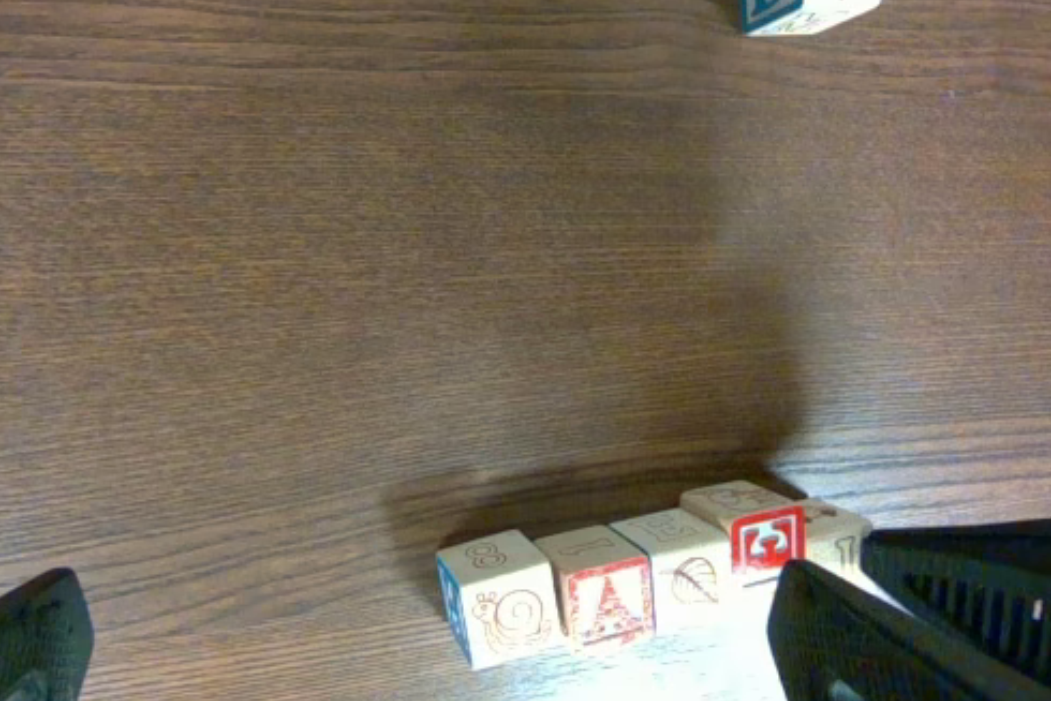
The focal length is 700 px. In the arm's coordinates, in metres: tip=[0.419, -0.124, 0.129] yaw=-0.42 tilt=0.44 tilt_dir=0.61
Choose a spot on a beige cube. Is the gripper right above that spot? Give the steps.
Beige cube: pixel (492, 569)
Where the gripper would land: (332, 425)
Error right in the image: about 0.048 m
Error up in the image: about -0.044 m
Image right, in the arm's axes = (cos(yaw), sin(yaw)) = (cos(-0.42), sin(-0.42)) = (0.913, -0.408)
Image up, in the arm's axes = (-sin(yaw), cos(yaw)) = (0.408, 0.913)
Move = error right * image right + error up * image up = 0.048 * (0.913, -0.408) + (-0.044) * (0.408, 0.913) = (0.026, -0.060) m
Goal = tip + move = (0.419, -0.124) + (0.026, -0.060) = (0.445, -0.184) m
Distance to move = sqrt(0.026^2 + (-0.060)^2) = 0.065 m
Lined up (within 0.02 m)? 0.065 >= 0.02, so no
